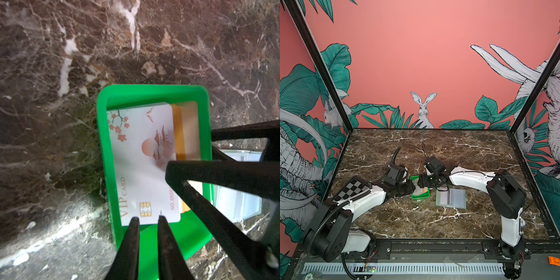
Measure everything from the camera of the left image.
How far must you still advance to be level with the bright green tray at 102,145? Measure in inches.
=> 0.8 inches
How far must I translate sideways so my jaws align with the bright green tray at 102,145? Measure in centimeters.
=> left by 2.5 centimeters
